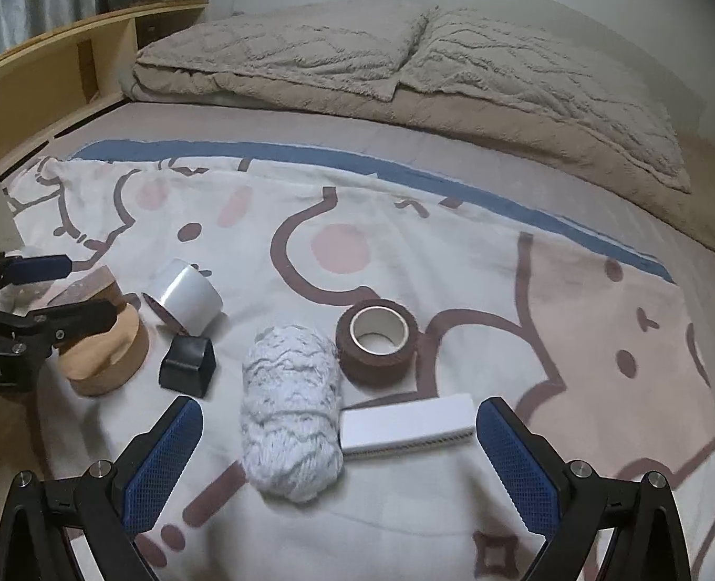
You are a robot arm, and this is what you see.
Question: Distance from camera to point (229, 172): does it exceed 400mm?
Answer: No

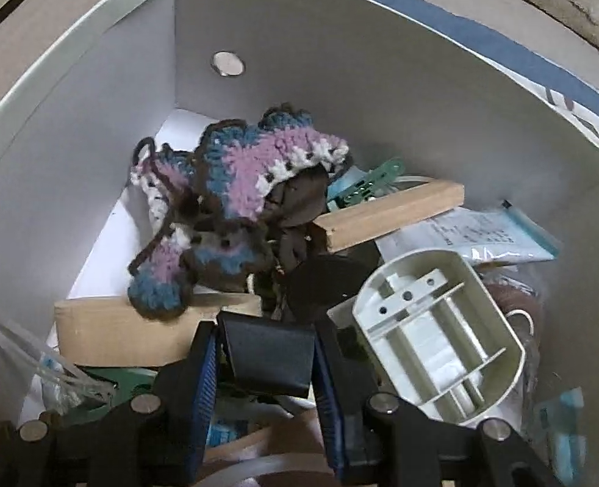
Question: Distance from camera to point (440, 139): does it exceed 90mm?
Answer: Yes

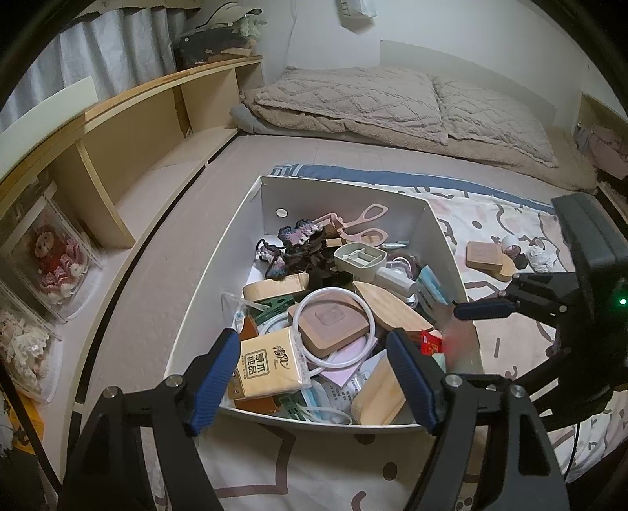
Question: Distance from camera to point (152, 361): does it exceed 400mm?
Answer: No

